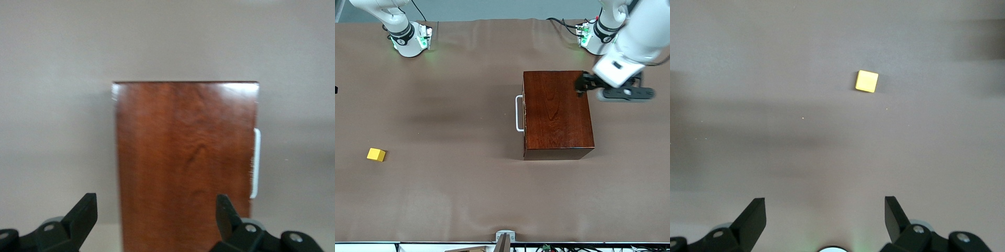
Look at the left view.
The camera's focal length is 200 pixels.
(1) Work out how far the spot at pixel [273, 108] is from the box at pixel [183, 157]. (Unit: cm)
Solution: 37.0 centimeters
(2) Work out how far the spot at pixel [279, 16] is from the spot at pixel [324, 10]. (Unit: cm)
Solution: 12.6 centimeters
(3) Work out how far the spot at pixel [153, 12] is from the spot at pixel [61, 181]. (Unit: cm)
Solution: 54.1 centimeters
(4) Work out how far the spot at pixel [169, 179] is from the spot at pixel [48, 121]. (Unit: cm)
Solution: 40.1 centimeters
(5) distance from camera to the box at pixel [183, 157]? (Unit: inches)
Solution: 14.8 inches
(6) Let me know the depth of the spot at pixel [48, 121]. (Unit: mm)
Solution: 563 millimeters
